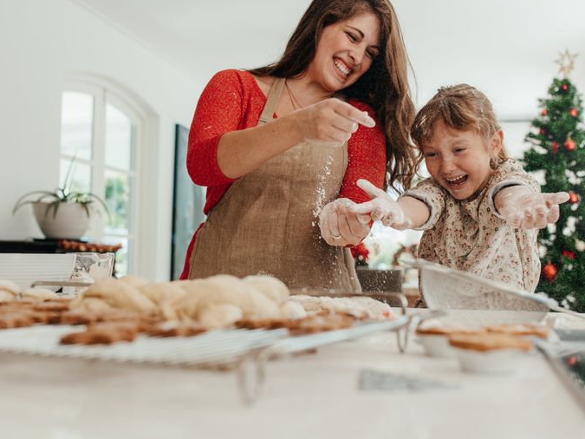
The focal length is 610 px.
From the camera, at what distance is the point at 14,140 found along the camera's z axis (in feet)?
12.4

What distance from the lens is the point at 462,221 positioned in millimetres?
1453

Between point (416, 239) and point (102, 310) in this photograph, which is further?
point (416, 239)

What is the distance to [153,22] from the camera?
4.89 meters

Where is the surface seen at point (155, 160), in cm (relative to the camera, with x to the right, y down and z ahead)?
(-126, -55, 565)

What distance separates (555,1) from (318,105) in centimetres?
402

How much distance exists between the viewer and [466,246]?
1.43m

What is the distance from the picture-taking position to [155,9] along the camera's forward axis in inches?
182

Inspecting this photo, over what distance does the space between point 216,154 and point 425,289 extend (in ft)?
1.96

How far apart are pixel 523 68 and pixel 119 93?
3.76 m

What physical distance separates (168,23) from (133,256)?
2037mm

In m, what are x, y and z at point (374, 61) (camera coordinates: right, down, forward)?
(0.22, -0.41, 1.61)

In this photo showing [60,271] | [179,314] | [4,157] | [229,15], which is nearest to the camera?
[179,314]

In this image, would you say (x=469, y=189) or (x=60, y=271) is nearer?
(x=60, y=271)

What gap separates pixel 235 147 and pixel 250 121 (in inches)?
12.2

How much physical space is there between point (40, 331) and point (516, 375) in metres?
0.40

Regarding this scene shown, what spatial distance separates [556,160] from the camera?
13.0 ft

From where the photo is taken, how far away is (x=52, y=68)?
4.13 m

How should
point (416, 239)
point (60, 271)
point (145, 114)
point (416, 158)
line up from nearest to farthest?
point (60, 271) → point (416, 158) → point (145, 114) → point (416, 239)

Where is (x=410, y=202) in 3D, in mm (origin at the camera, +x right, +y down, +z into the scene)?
(268, -38, 1397)

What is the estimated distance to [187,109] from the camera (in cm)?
623

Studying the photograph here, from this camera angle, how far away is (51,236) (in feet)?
12.2

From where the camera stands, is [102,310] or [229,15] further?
[229,15]
